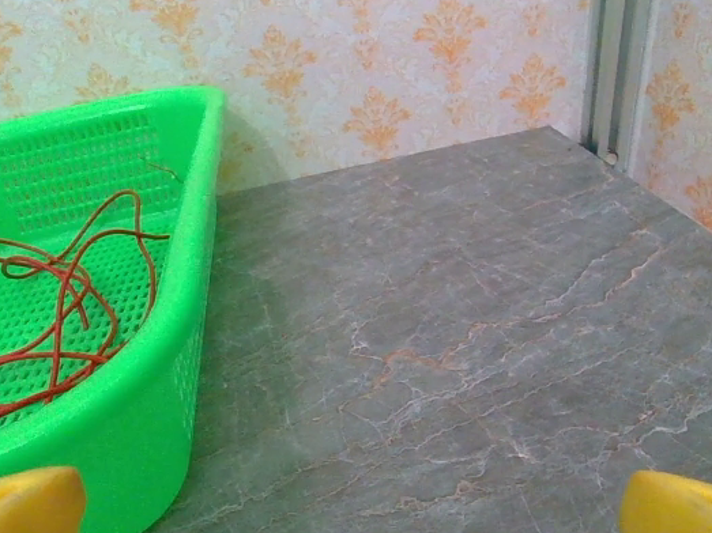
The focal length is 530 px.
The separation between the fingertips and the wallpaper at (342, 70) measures 416 millimetres.
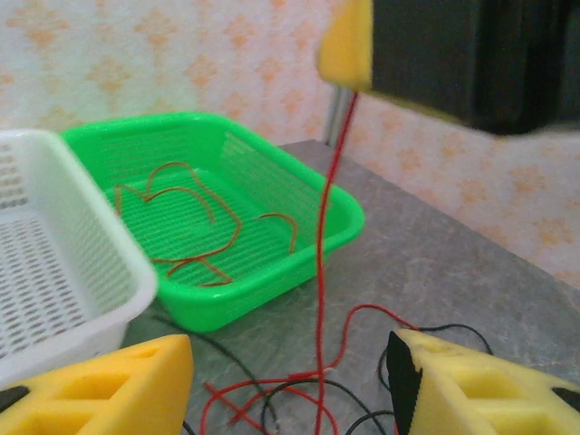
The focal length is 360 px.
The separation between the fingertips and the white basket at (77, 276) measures 367 millimetres.
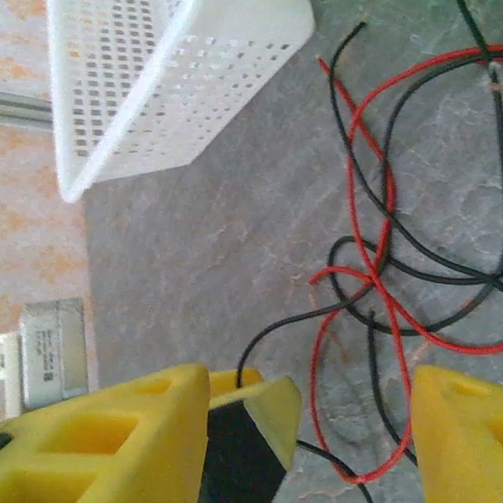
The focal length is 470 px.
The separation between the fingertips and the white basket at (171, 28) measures 191 millimetres.
